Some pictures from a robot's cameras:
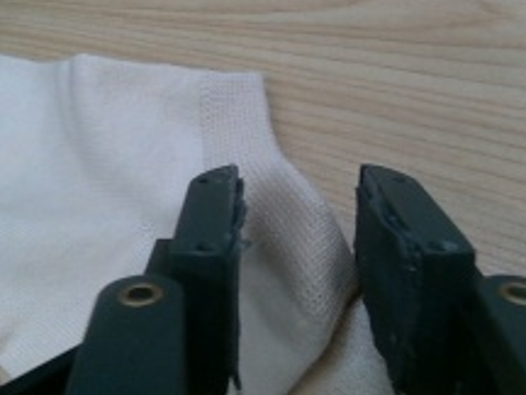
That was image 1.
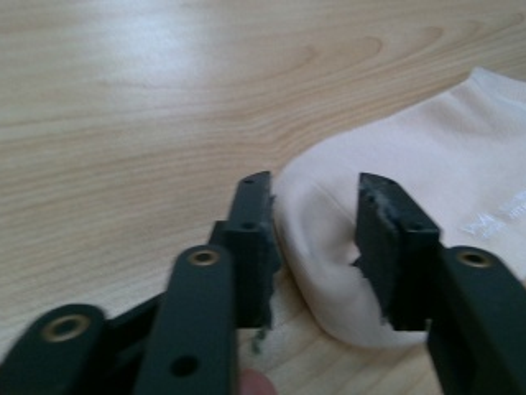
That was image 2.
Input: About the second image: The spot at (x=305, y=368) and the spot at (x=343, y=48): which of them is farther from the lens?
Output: spot at (x=343, y=48)
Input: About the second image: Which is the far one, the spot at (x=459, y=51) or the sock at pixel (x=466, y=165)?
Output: spot at (x=459, y=51)
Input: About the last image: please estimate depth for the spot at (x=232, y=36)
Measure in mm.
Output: 168
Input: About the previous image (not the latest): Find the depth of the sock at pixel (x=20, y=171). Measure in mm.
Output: 147
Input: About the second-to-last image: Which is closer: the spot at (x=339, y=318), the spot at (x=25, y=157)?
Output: spot at (x=339, y=318)
